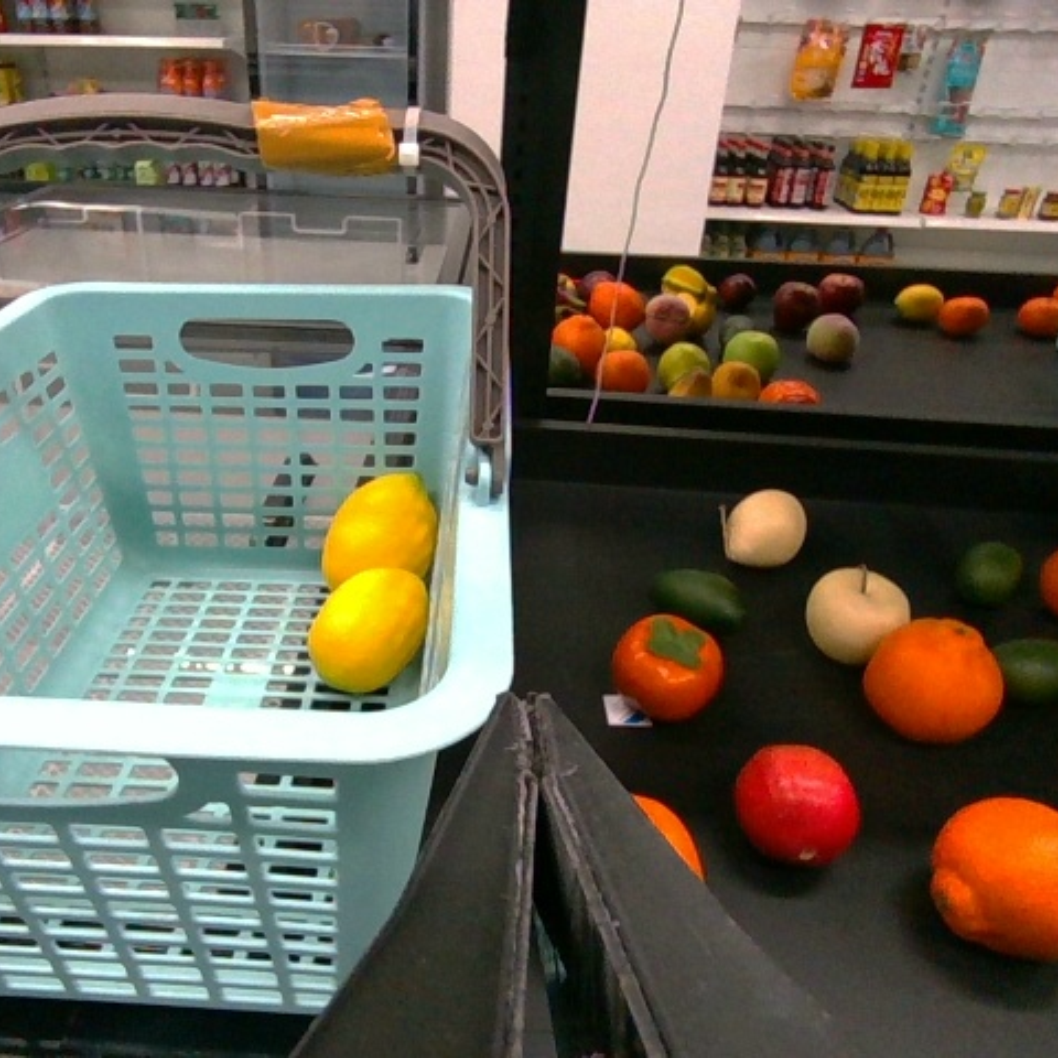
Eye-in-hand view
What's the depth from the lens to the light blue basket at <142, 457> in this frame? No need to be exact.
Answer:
It's roughly 22 inches from the lens.
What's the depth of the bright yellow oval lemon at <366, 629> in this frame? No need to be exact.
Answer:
It's roughly 18 inches from the lens.
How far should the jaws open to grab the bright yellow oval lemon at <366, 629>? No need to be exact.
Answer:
Something like 3 inches.
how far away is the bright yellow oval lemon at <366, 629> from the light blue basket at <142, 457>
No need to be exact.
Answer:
approx 8 inches
